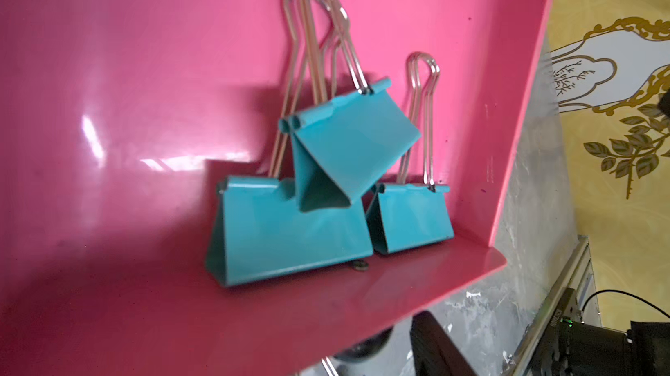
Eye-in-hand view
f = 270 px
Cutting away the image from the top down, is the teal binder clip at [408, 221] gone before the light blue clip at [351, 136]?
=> no
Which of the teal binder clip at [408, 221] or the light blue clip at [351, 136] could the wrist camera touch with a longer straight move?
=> the teal binder clip
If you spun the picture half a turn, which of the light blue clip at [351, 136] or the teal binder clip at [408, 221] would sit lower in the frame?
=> the light blue clip
